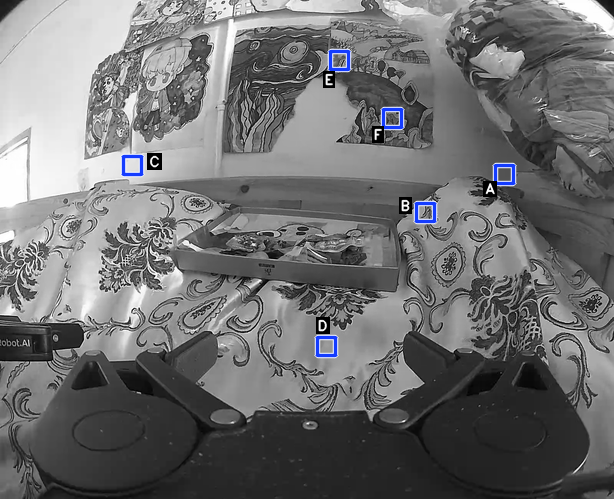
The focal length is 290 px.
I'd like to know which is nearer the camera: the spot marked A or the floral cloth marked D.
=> Looks like the floral cloth marked D.
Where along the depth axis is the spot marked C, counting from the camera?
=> Its depth is about 71.5 centimeters.
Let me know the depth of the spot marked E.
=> It's 59.2 centimeters away.
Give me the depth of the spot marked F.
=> Looks like 62.7 centimeters.
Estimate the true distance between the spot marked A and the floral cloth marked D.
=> Around 67.9 centimeters.
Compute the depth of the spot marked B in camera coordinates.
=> Looks like 51.1 centimeters.
